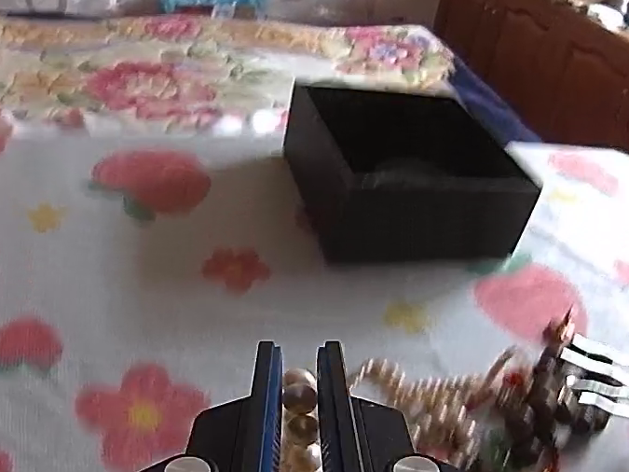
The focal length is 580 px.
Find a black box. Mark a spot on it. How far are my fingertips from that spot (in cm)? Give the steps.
Where the fingertips would meet: pixel (299, 366), depth ≈ 13.1 cm
Black box: pixel (432, 160), depth ≈ 41.8 cm
Ahead = object depth - fingertip depth = 41.8 - 13.1 = 28.7 cm
Right of the fingertips ≈ 9.9 cm
Down from the fingertips ≈ -7.6 cm
Straight-line distance = √(ahead² + right² + down²) = √(28.7² + 9.9² + (-7.6)²) = 31.3 cm
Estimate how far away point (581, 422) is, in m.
0.24
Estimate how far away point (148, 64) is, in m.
1.22
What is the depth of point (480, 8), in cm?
206.5
